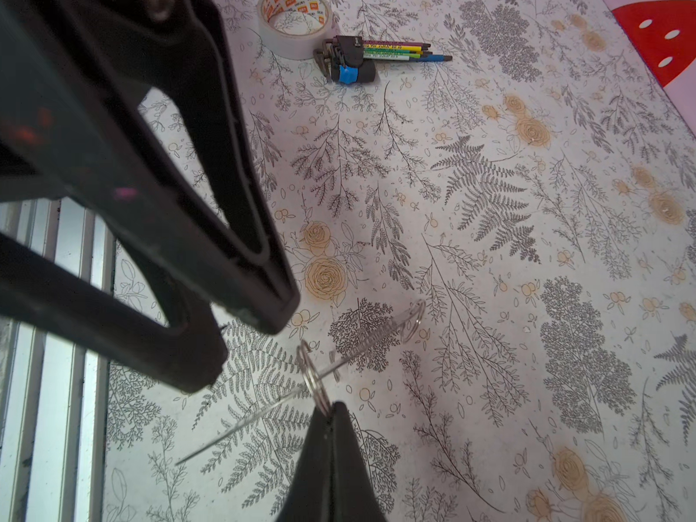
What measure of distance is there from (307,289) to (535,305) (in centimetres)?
22.2

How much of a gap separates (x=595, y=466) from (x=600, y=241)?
0.677 ft

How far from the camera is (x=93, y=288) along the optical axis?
58 millimetres

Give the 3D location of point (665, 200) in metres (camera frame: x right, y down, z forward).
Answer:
(0.375, -0.068, 0.369)

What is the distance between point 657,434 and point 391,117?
37.9 centimetres

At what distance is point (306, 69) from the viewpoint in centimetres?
34.7

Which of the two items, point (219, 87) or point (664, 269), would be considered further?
point (664, 269)

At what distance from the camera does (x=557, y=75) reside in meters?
0.412

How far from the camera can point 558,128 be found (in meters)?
0.380

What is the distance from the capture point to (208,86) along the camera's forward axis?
0.071m

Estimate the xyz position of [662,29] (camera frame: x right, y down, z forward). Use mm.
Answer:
(465, -323, 457)

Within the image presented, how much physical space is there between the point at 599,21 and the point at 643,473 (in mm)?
569

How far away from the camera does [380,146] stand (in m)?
0.328

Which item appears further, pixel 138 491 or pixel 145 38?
pixel 138 491

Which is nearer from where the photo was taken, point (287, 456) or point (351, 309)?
point (287, 456)

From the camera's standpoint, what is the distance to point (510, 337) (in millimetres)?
283

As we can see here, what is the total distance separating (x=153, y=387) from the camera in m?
0.221
